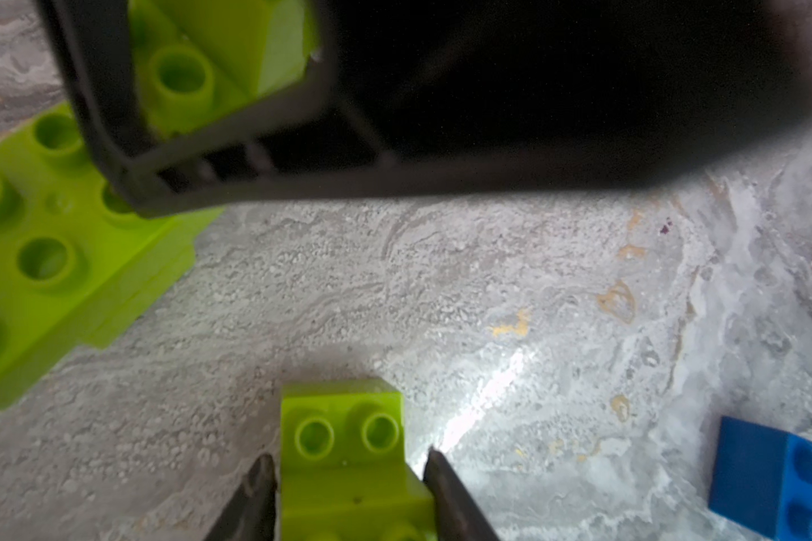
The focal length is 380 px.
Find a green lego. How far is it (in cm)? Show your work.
Position in the image: (357, 506)
Opposite edges: (280, 489), (425, 487)
Span in the image = sqrt((425 - 280)**2 + (489 - 487)**2) = 145 px
True span ~ 3.1 cm
Distance = focal length * true span / span in the image = 380 * 3.1 / 145 = 8.1 cm
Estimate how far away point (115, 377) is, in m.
0.106
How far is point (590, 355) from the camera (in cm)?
13.4
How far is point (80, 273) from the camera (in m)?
0.066
